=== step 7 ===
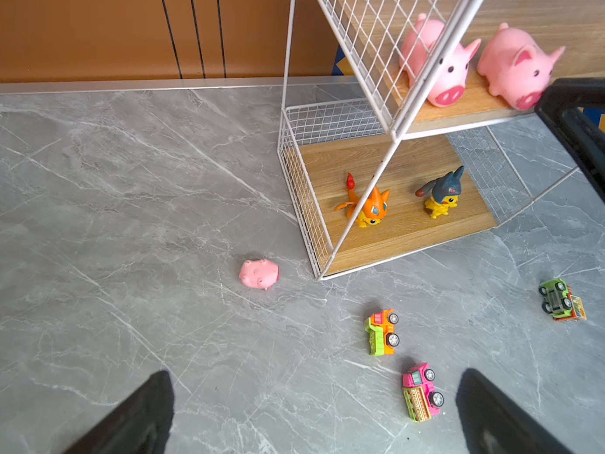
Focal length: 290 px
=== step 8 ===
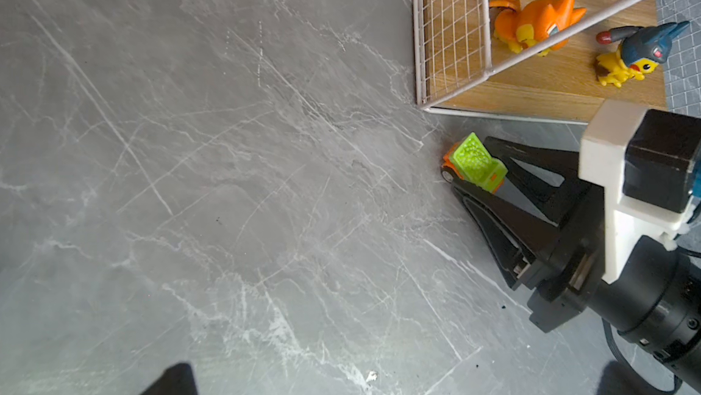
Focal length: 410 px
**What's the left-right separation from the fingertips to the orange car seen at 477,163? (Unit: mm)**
59 millimeters to the right.

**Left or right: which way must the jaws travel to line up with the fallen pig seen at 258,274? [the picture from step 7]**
Left.

